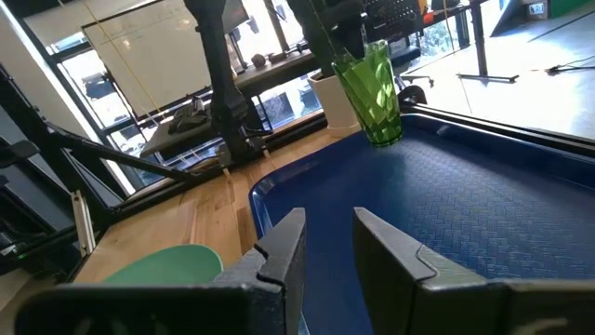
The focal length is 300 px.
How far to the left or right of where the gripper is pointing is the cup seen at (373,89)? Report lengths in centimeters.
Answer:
My estimate is 10.6 centimeters to the right.
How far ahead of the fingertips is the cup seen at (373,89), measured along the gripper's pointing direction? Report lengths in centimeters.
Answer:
About 41.0 centimeters.
